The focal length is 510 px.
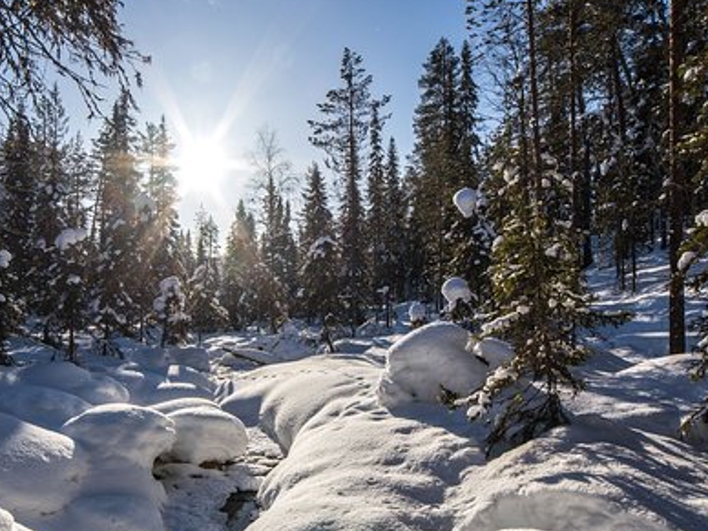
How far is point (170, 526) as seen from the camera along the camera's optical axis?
724 centimetres

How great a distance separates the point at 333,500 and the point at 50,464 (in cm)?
423

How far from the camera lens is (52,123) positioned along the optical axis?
8.86 metres

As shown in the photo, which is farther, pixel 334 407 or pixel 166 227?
pixel 166 227

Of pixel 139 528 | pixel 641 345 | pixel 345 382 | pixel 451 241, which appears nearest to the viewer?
pixel 139 528

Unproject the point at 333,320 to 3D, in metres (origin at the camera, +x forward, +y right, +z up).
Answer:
(28.76, -1.38, -3.20)

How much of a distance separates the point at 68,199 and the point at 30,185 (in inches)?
99.3

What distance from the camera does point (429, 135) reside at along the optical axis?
122ft

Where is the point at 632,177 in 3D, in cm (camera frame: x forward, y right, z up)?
(1105, 512, 156)

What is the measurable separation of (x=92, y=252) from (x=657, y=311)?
24.1m

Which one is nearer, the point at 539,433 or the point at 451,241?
the point at 539,433

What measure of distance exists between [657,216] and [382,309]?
18.7 meters

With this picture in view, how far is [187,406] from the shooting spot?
1183 centimetres

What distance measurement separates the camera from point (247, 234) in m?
58.1

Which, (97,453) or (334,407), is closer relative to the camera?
(97,453)

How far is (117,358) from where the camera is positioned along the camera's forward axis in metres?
22.6

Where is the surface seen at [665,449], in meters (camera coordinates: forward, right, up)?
(6.77, 3.70, -2.30)

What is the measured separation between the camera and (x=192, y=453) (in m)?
9.76

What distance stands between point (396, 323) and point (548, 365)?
29.1 metres

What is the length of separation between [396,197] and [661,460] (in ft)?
130

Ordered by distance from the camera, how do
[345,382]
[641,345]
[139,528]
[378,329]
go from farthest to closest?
[378,329] → [641,345] → [345,382] → [139,528]

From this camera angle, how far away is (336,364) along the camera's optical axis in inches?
747

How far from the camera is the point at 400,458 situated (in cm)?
730
